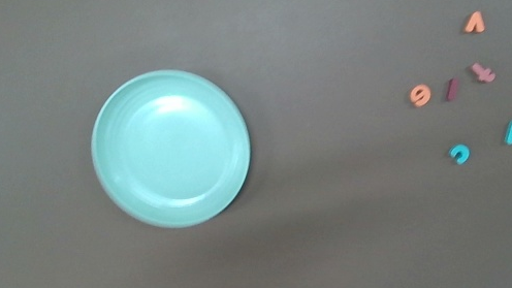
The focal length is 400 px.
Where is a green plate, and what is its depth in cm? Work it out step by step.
Location: (169, 140)
Endpoints: (92, 148), (249, 148)
Apparent size = 249 − 92 = 157 px
Actual size ≈ 19.7 cm
Distance from the camera = focal length × actual size ÷ apparent size = 400 × 19.7 ÷ 157 = 50.2 cm
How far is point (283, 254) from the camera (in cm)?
56.3
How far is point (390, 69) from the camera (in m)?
0.52
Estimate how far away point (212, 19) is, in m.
0.50
